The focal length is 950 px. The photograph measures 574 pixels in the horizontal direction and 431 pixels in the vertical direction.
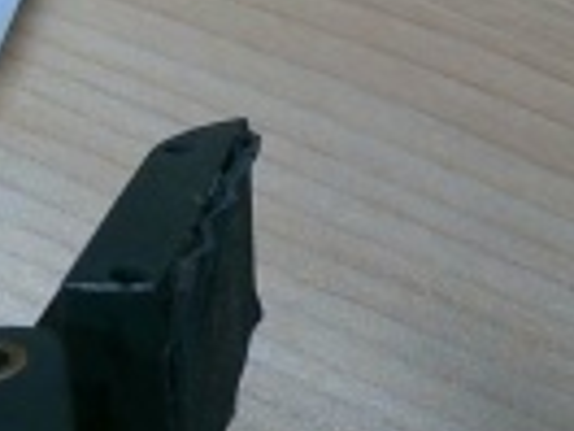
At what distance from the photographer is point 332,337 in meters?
0.144

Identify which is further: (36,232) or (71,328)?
(36,232)

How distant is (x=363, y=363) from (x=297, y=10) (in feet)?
0.221

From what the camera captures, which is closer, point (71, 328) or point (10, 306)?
point (71, 328)

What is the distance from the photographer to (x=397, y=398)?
14.0cm

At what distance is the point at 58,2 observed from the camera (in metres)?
0.174

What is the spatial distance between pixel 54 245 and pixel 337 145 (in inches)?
1.88

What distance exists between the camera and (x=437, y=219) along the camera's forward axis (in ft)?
0.501

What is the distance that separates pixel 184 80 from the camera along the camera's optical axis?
0.545 ft

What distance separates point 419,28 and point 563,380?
69 millimetres

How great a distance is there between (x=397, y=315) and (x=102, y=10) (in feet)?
0.255

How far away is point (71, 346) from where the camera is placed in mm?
72

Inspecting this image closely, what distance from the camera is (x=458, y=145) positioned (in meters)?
0.159

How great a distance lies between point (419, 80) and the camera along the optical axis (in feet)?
0.542

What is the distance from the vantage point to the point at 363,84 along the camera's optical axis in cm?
16.5

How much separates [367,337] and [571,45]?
68 millimetres

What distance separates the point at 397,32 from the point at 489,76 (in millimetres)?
19

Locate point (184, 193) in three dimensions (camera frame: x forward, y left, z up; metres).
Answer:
(0.084, 0.009, 0.002)

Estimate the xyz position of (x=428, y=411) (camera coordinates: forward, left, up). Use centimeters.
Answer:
(13.9, -2.1, -2.8)

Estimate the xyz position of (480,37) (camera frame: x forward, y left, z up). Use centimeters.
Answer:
(16.9, -3.6, 3.3)
